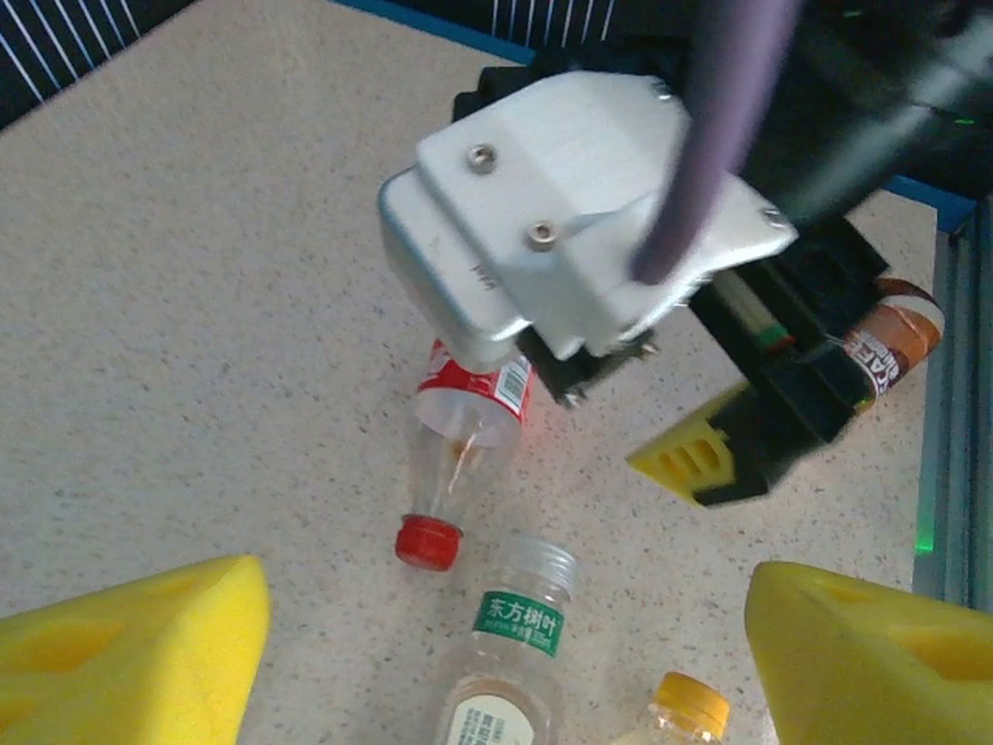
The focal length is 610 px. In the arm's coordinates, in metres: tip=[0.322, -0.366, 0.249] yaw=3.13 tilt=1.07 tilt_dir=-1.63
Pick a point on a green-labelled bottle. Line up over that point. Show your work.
Green-labelled bottle: pixel (505, 654)
Going straight down, the gripper lands at: (464, 703)
Gap right in the image ≈ 0.017 m
Gap up in the image ≈ 0.020 m
Image right, in the arm's axes = (cos(yaw), sin(yaw)) = (cos(3.13), sin(3.13)) = (-1.000, 0.012)
Image up, in the arm's axes = (-sin(yaw), cos(yaw)) = (-0.012, -1.000)
Move = gap right · image right + gap up · image up = 0.017 · (-1.000, 0.012) + 0.020 · (-0.012, -1.000) = (-0.017, -0.020) m
Goal = tip + move = (0.322, -0.366) + (-0.017, -0.020) = (0.305, -0.386) m
Distance to move = √((-0.017)² + (-0.020)²) = 0.026 m
Lined up already (within 0.02 m)? 0.026 ≥ 0.02, so no
